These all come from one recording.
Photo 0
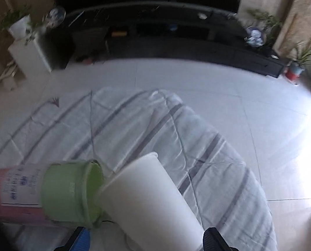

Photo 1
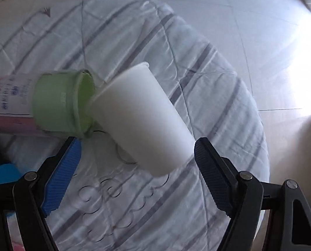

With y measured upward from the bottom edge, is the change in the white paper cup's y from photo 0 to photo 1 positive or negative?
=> positive
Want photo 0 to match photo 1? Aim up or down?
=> down
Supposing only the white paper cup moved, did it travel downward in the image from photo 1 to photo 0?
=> yes
